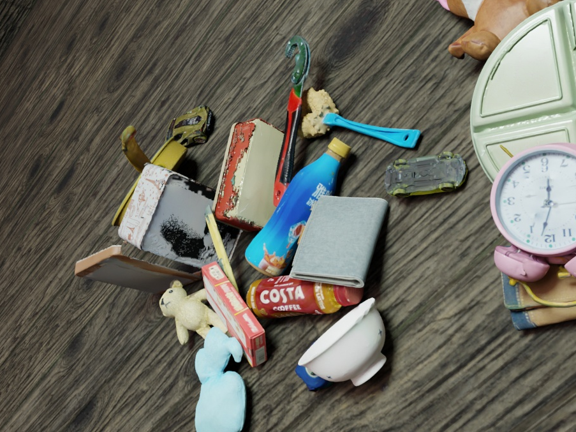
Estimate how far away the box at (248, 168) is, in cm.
92.1
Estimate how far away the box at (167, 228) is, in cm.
95.6
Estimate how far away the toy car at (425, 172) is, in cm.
73.1
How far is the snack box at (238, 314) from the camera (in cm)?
85.5
